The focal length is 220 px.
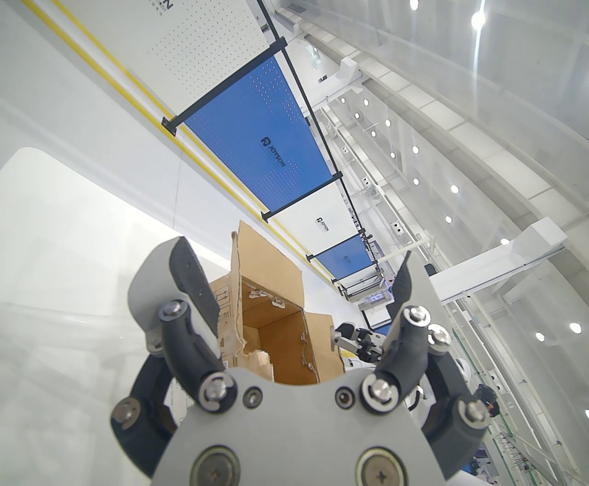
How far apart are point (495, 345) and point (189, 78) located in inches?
349.99

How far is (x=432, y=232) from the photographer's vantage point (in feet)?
22.386

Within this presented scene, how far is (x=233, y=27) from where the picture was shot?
148.0 cm

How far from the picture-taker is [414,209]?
282.40 inches

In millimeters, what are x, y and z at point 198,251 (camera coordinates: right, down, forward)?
(-276, 25, 591)

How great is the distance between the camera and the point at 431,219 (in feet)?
22.872

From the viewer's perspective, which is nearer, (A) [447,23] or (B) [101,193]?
(B) [101,193]

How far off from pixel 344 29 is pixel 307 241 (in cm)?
831.2

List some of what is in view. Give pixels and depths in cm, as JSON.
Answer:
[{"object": "box", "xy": [271, 276], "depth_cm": 51.4}]

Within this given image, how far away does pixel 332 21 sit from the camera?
290.63 inches

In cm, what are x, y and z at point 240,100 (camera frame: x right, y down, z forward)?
(-51.4, -124.6, 187.7)

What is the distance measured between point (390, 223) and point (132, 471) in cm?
727.5

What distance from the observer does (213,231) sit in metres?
1.797

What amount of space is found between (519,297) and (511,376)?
7.396 ft

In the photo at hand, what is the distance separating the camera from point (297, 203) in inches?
116.37

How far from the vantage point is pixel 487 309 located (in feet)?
20.796

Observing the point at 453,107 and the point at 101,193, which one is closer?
the point at 101,193
